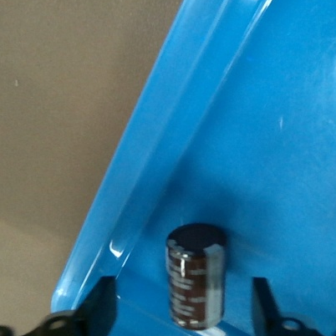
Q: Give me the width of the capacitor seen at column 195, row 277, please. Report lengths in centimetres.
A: around 2.6 cm
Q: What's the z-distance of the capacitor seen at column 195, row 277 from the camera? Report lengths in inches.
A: around 5.6 in
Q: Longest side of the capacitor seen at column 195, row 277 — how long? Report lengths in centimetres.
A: around 5.1 cm
